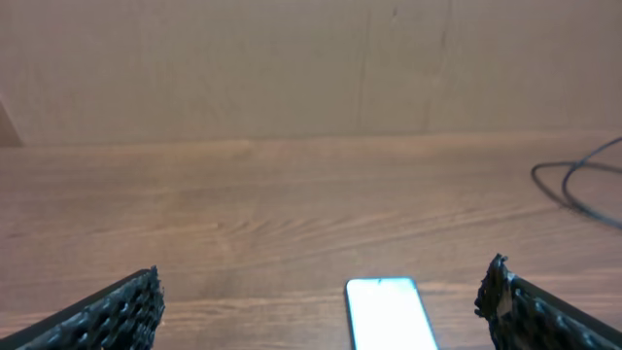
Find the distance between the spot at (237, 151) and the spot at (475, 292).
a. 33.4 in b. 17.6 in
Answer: b
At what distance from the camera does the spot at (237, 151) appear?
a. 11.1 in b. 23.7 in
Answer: b
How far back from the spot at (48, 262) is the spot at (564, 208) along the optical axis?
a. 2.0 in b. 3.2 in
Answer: b
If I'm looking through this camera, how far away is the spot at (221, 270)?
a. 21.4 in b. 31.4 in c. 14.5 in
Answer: c
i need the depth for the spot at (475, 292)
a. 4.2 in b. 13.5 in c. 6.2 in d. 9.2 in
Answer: b
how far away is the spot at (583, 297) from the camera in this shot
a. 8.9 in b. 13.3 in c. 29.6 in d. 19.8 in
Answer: b
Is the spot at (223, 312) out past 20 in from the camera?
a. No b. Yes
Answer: a
